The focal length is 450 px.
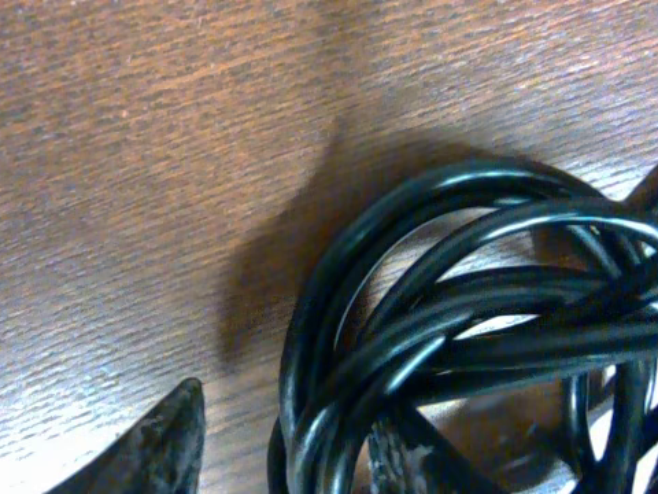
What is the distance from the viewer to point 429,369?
8.8cm

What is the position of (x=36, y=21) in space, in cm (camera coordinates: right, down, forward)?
(-5.8, -4.5, 8.4)

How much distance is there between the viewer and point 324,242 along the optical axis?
0.10 m

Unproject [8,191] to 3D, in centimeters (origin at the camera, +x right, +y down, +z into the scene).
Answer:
(-6.9, -1.2, 9.0)

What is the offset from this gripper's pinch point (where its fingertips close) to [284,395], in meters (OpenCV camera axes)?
(-0.002, -0.001, 0.003)

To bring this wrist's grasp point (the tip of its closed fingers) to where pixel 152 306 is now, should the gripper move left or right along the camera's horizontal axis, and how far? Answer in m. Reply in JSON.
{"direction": "left", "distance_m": 0.033}

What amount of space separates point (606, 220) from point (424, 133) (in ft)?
0.14

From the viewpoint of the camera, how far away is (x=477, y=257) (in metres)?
0.11

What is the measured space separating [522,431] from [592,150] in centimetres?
7.4

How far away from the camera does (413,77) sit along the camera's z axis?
9.8 centimetres

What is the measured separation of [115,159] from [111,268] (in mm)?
24

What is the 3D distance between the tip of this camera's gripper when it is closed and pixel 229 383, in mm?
22

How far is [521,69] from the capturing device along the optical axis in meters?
0.10

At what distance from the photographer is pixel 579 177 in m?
0.11

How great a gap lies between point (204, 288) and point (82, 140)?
0.136 ft

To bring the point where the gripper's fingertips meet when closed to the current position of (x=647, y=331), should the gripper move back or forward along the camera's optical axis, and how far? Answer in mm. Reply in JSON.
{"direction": "back", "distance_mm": 17}

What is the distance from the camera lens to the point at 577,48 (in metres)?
0.10

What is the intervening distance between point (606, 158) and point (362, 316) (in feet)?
0.22

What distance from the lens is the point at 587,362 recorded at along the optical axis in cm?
8.0

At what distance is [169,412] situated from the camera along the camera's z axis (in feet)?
0.24

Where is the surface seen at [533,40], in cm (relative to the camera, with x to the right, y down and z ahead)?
(4.4, -4.5, 10.0)

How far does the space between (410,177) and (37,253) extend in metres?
0.09
